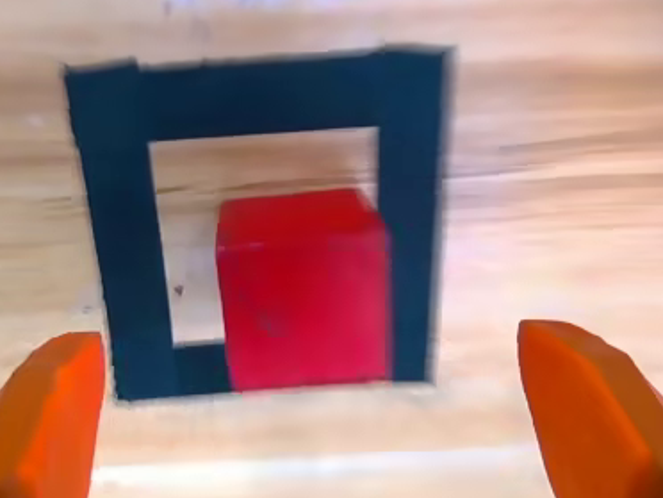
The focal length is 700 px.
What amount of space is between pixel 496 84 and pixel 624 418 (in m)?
0.116

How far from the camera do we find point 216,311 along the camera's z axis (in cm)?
21.1

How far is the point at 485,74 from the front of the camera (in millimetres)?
196

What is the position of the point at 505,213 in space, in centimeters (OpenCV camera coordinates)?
(5.0, -1.0, 21.0)

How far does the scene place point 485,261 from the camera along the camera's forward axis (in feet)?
0.704

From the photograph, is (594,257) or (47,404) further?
(594,257)

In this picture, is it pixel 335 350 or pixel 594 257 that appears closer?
pixel 335 350

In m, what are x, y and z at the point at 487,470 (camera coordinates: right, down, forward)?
(0.054, 0.077, 0.242)

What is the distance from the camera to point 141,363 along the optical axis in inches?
8.44

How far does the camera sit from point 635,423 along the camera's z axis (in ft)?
0.335

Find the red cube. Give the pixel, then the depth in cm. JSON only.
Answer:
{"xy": [305, 311], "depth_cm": 16.9}

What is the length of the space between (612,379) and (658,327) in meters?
0.131

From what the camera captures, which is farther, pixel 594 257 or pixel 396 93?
pixel 594 257

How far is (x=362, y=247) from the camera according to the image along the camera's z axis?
16.5cm

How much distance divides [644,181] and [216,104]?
0.405ft

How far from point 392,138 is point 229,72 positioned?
4.8 cm

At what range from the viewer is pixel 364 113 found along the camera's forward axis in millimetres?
196

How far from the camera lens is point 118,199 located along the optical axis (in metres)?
0.196
